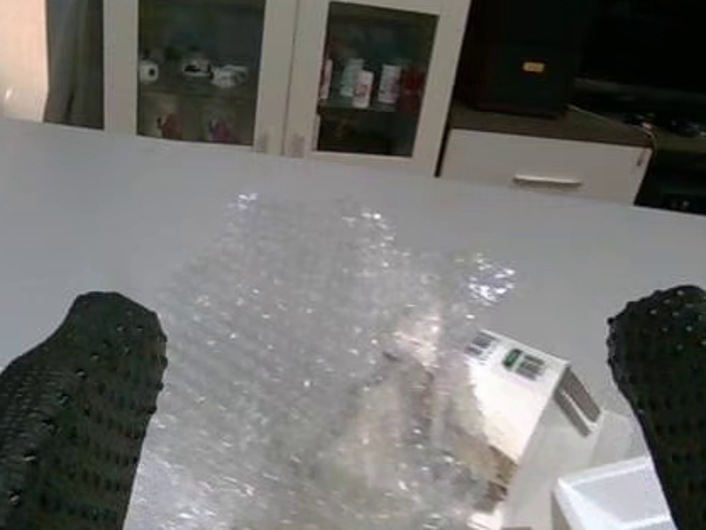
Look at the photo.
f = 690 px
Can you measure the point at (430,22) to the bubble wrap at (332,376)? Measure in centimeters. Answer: 113.7
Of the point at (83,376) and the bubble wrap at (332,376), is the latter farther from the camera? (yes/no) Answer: Yes.
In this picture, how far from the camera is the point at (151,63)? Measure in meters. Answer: 1.188
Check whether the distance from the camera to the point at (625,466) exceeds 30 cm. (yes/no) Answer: No.
